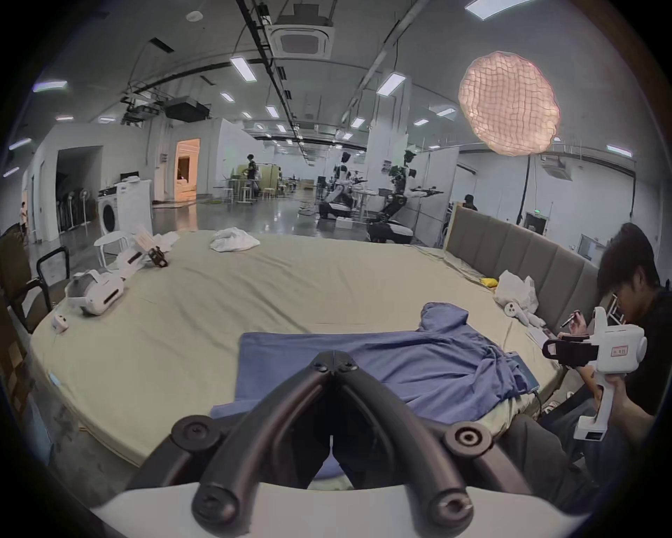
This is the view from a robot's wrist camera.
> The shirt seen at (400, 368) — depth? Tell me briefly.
Approximately 36.2 cm.
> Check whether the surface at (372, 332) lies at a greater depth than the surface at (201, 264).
No
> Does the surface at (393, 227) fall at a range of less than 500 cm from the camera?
Yes
